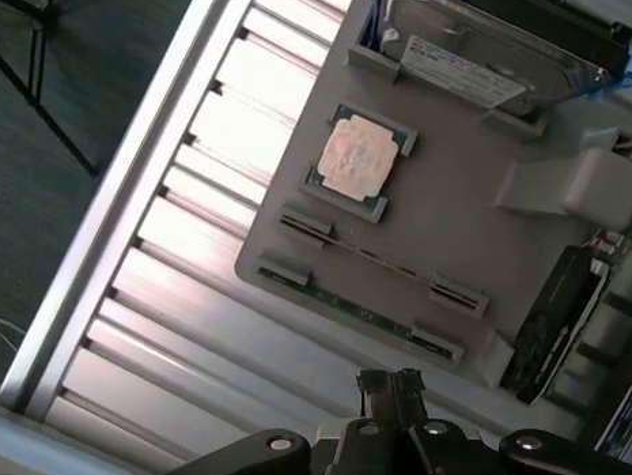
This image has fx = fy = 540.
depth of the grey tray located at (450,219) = 0.351 m.
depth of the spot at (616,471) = 0.088 m.
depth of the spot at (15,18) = 1.197 m.
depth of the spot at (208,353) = 0.382 m.
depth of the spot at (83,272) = 0.384 m.
